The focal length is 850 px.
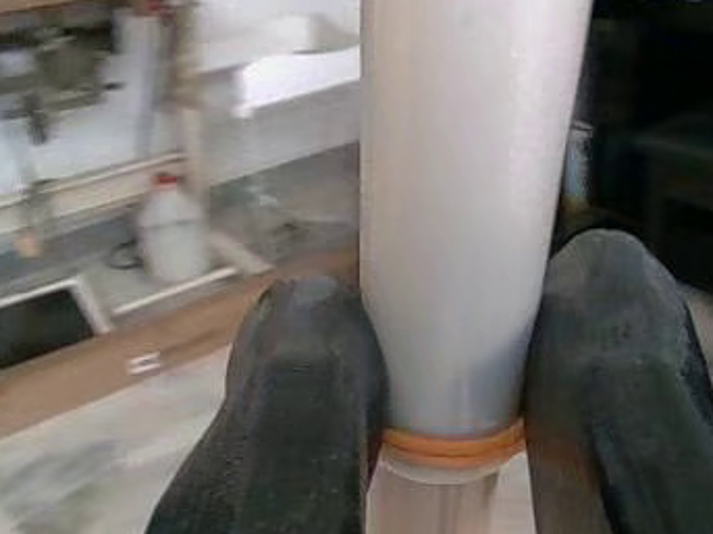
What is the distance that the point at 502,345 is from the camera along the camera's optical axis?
0.299ft

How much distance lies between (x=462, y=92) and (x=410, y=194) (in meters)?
0.012

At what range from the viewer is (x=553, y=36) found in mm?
77

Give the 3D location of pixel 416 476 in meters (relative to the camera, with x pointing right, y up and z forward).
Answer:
(0.007, -0.024, 0.098)

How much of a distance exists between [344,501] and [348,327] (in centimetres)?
3.0

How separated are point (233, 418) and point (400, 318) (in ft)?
0.074

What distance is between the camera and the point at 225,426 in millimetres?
76

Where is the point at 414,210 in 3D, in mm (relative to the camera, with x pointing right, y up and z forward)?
(6, 6, 87)

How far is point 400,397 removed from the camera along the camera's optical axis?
0.095 meters

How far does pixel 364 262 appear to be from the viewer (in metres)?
0.096

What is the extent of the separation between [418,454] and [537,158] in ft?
0.118

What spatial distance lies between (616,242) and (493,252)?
0.86 inches

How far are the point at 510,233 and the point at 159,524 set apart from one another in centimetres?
4.4

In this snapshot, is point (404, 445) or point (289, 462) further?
point (404, 445)

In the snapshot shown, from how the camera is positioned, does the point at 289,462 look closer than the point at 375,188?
Yes

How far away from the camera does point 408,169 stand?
0.279 feet

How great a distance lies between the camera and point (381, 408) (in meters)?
0.093

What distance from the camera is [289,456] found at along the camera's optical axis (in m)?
0.067

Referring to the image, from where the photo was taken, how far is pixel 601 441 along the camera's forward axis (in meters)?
0.071

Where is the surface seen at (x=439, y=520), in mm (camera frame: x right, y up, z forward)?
(11, -32, 107)
